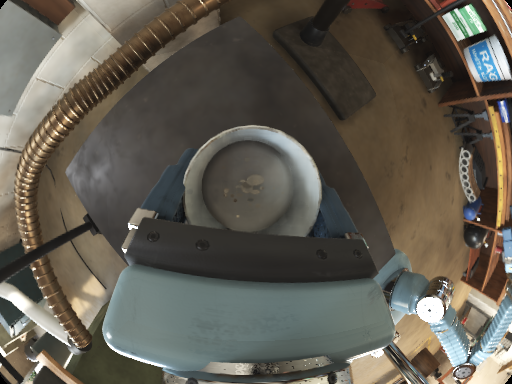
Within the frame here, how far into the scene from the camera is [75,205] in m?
0.746

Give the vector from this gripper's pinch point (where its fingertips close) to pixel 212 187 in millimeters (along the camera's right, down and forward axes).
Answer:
(-32, 13, -2)

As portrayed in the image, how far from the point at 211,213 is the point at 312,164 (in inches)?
3.57

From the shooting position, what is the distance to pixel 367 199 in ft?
0.840

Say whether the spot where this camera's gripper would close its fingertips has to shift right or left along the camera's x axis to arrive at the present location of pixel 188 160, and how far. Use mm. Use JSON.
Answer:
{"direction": "left", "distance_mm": 42}

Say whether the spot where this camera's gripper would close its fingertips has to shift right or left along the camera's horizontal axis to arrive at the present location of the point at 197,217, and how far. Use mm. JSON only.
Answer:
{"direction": "left", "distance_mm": 35}

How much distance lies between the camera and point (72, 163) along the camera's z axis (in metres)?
0.198

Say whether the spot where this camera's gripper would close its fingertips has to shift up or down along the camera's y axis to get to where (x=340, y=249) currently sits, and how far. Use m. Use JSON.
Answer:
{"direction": "down", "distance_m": 0.040}

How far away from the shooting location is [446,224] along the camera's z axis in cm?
107.9

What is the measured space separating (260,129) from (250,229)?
0.089 m

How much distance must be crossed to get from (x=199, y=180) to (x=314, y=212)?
0.086m

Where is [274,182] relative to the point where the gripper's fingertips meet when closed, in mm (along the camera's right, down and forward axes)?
(19, 9, 3)

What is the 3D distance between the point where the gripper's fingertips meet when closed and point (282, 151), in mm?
30

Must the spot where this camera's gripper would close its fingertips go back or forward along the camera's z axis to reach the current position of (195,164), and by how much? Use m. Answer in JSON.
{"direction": "back", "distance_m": 0.046}

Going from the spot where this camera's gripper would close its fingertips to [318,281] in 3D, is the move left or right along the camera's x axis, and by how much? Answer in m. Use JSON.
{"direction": "right", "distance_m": 0.025}

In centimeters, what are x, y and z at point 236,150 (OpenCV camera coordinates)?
(-1.6, -3.3, 14.8)

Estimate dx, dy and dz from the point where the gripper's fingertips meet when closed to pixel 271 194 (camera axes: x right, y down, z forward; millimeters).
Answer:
(17, 19, 4)

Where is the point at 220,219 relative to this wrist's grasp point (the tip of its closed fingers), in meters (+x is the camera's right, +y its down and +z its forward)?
(-0.026, 0.039, 0.003)

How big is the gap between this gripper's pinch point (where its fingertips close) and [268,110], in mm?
111

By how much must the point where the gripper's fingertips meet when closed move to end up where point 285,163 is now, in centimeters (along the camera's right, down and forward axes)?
(2.8, -0.7, 0.1)
